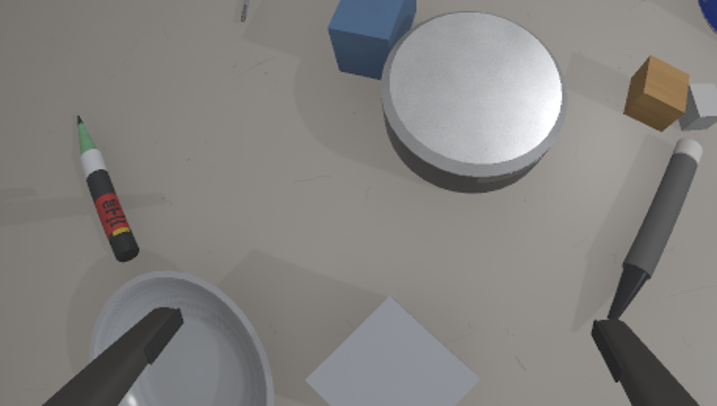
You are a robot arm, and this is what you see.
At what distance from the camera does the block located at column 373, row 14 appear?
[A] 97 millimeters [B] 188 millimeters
[B]
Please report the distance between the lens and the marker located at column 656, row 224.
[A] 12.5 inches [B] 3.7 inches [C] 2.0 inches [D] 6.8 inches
[D]
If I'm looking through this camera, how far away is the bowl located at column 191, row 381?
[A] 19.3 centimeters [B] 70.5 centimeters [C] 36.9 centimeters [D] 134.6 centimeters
[A]
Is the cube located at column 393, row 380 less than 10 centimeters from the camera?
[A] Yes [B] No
[B]
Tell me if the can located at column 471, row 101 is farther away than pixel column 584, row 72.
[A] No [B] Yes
[A]
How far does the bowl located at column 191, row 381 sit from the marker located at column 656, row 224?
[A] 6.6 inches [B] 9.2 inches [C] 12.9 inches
[B]
